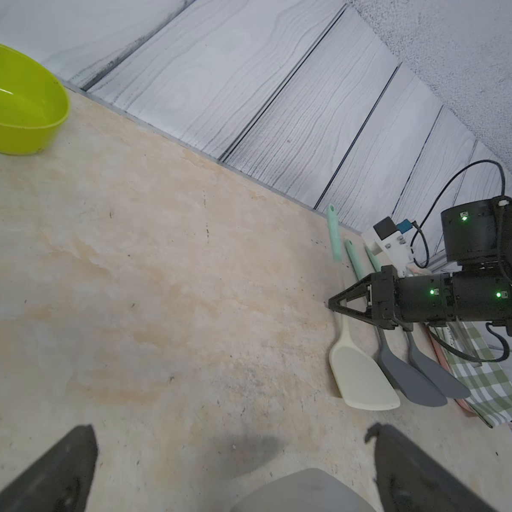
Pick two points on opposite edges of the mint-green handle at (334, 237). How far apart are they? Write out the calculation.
Actual span ≈ 10.1 cm
Opposite edges: (330, 204), (338, 261)
Apparent span = √((338 - 330)² + (261 - 204)²) = 58 px
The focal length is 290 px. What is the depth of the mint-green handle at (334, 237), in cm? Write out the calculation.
Depth = focal length · actual span / apparent span = 290 · 10.1 / 58 = 50.5 cm
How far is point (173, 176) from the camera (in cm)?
40.9
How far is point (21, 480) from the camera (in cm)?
6.8
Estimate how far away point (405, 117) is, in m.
0.488
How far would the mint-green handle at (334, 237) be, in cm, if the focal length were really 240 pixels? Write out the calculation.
Depth = focal length · actual span / apparent span = 240 · 10.1 / 58 = 41.8 cm
